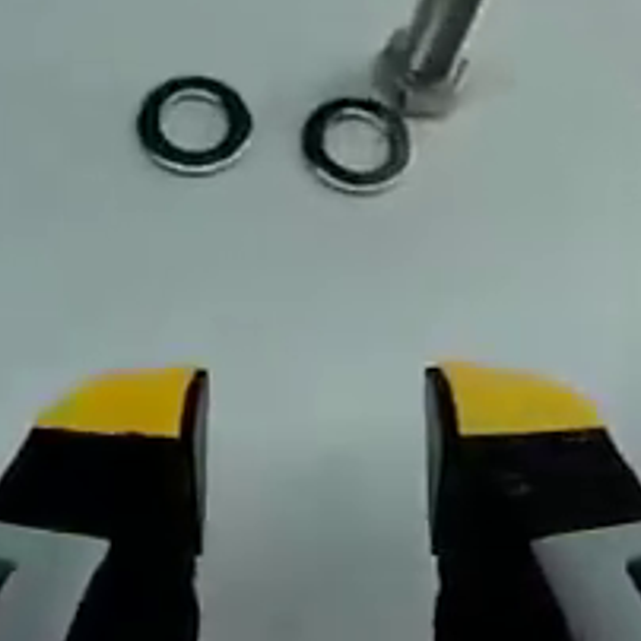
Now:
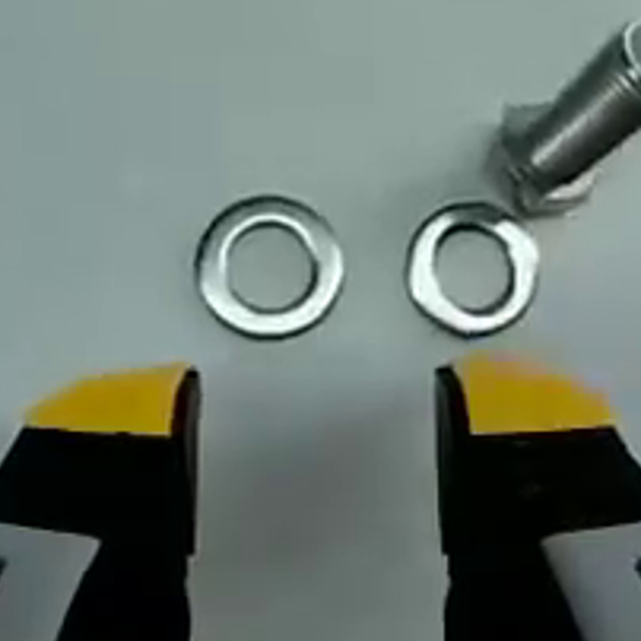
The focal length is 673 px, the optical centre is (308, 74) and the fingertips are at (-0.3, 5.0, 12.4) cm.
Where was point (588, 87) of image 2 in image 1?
out of view
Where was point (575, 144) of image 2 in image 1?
[437, 38]
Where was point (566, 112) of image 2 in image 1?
[427, 14]
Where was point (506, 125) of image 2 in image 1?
[391, 46]
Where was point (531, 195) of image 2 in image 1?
[411, 97]
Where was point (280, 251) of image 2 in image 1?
[205, 116]
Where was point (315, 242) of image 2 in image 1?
[232, 112]
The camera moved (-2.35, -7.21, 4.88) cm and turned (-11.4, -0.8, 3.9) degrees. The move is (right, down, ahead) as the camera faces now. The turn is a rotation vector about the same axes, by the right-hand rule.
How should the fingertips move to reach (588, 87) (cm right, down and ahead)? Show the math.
In image 1: out of view, so can't triangulate
Estimated depth ≈ 13.7 cm
Right of the camera ≈ 6.1 cm
Down from the camera ≈ 0.3 cm
From the fingertips = (right, down, depth) - fingertips = (6.1, 0.3, 13.7) - (-0.3, 5.0, 12.4) = (6.4, -4.7, 1.3) cm
Would closing now pinch that exact spot? no
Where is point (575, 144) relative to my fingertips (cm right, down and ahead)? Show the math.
In image 1: (437, 38)
Lens distortion: significant, but it mostly cancels in the depth
Corrected for the turn = (437, 38) rotated by (11.4, 0.8, -3.9) degrees = (444, -109)
Disparity in y = -109 - 144 = -253 px
Pixels from centre = -109 - 74 = -183 px
Depth = (focal length × move down - pixels from centre × move ahead) / disparity = (673 × (-7.21) - (-183) × 4.88) / (-253) = (-4852.33 - (-893.04)) / (-253) = -3959.29 / (-253) = 15.6 cm
Right of the camera ≈ 6.6 cm
Down from the camera ≈ 1.7 cm
From the fingertips = (right, down, depth) - fingertips = (6.6, 1.7, 15.6) - (-0.3, 5.0, 12.4) = (6.9, -3.3, 3.2) cm
Would closing now pinch that exact spot? no
